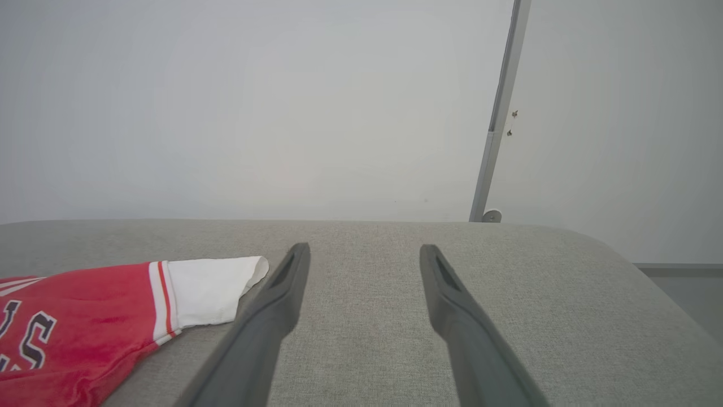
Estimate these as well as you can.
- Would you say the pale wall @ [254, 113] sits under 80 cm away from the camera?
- yes
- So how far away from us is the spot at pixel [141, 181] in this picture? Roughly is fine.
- 58 cm
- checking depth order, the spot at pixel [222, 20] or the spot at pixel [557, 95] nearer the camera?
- the spot at pixel [222, 20]
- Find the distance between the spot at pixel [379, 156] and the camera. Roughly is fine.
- 54 cm
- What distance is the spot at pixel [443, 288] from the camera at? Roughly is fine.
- 8 cm
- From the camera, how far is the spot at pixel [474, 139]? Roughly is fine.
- 52 cm
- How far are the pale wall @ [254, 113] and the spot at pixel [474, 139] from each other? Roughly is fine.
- 40 cm
